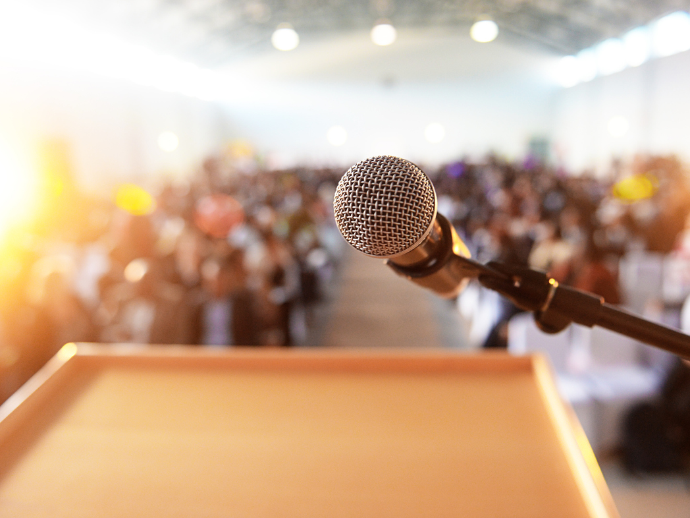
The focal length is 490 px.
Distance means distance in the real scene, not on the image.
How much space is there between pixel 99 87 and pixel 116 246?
30.9 feet

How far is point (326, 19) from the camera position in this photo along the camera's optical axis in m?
18.5

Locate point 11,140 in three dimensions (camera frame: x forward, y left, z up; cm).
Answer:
(881, 588, 209)

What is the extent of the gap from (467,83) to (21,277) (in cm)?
1962

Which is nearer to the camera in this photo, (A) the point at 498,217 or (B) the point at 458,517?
(B) the point at 458,517

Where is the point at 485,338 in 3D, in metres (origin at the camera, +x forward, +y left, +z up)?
(3.82, -1.10, -0.62)

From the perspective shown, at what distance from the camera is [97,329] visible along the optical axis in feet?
11.9

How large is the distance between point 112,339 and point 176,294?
2.13 feet

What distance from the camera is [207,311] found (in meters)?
3.44

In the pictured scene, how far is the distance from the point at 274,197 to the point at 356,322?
4.13 metres

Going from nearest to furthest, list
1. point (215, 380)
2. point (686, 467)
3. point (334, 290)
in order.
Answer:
point (215, 380) < point (686, 467) < point (334, 290)

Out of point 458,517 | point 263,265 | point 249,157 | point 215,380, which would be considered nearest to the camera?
point 458,517

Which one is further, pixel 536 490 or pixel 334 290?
pixel 334 290

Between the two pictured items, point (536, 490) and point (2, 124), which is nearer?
point (536, 490)

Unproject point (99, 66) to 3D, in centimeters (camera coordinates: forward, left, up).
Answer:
(1196, 590, 464)

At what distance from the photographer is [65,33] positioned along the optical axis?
1034 centimetres

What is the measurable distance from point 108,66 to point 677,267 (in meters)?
12.9

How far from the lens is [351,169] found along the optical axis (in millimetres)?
611

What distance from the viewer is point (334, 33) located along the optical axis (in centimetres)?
1965

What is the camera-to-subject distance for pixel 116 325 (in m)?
3.52

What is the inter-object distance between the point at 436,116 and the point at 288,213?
14851mm

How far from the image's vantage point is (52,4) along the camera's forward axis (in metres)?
9.45

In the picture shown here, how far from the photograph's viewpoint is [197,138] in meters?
19.3
